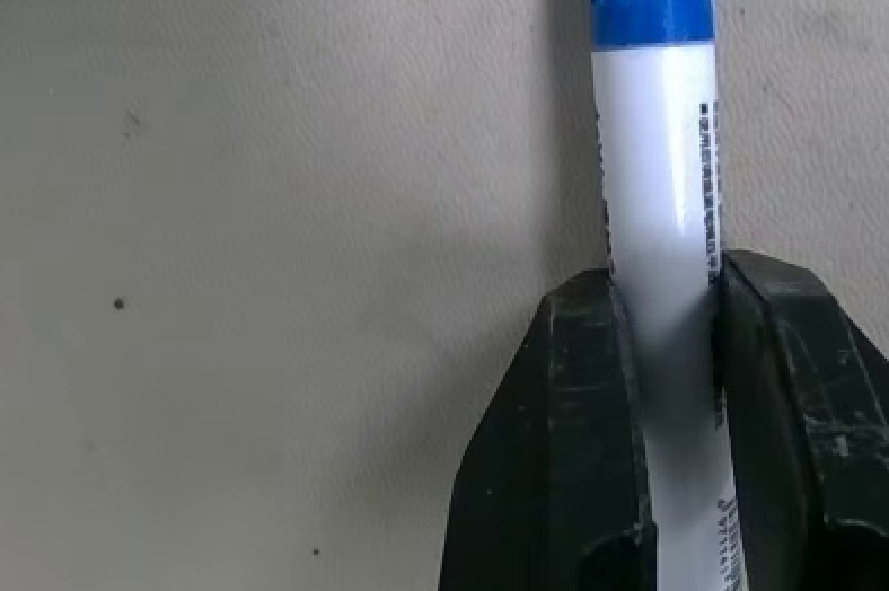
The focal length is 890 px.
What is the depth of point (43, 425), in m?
0.120
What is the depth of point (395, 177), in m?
0.109
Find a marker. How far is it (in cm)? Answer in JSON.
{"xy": [655, 80], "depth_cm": 9.2}
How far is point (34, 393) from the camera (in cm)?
11.9
